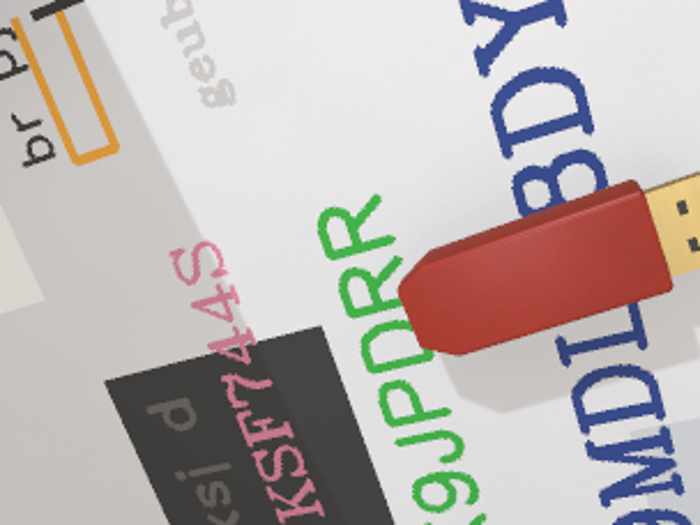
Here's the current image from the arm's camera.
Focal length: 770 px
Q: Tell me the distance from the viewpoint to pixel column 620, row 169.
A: 12.2 cm
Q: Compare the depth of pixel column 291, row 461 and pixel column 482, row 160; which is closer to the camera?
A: Pixel column 482, row 160
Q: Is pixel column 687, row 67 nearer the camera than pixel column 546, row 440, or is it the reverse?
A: Pixel column 687, row 67
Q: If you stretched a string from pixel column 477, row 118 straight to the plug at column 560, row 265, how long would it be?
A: 2.7 cm
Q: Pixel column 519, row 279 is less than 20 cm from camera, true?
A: Yes
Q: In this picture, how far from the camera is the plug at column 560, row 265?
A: 11.8 cm
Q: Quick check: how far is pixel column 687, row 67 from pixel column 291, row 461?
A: 10.0 cm
